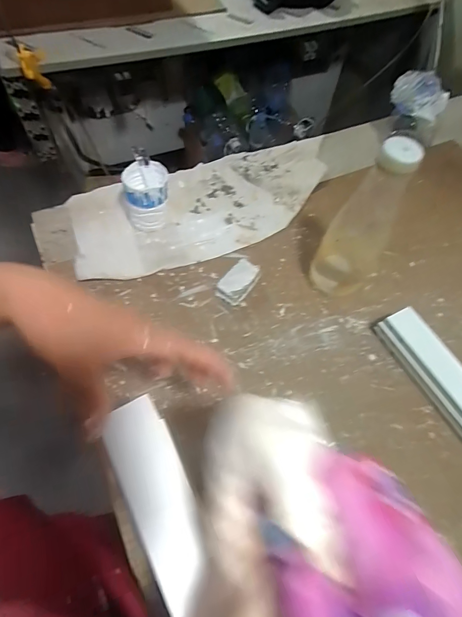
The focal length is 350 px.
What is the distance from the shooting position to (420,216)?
612 mm

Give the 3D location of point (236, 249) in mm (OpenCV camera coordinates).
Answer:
(9, -95, 563)

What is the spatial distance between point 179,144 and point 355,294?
1.347 metres

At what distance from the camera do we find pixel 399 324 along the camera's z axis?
45.9 cm

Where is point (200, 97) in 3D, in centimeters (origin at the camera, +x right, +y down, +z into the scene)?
(-11.6, -81.8, 136.1)

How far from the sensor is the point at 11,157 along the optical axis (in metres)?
2.167

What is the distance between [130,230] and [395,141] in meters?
0.396

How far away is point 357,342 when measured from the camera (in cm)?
48.9

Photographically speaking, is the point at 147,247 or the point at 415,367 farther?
the point at 147,247

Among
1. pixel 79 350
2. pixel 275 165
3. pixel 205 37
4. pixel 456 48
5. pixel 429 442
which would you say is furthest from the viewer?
pixel 456 48

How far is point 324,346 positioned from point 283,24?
1.083m

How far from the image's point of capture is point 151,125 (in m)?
1.482

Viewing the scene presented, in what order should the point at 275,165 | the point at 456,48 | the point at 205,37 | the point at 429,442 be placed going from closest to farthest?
the point at 429,442 → the point at 275,165 → the point at 205,37 → the point at 456,48

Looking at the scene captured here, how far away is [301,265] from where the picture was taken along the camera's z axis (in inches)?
21.63

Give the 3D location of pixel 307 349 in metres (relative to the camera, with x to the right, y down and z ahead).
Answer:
(0.104, 0.055, 0.479)

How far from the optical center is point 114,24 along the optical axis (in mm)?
1051

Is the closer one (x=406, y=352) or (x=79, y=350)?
(x=79, y=350)

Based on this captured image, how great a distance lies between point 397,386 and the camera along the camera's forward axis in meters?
0.461

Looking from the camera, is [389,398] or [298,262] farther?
[298,262]

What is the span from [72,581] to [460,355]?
0.510 m

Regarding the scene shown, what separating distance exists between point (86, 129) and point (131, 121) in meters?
0.189

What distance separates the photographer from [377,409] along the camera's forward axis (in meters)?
0.442

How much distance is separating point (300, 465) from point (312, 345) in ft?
1.147
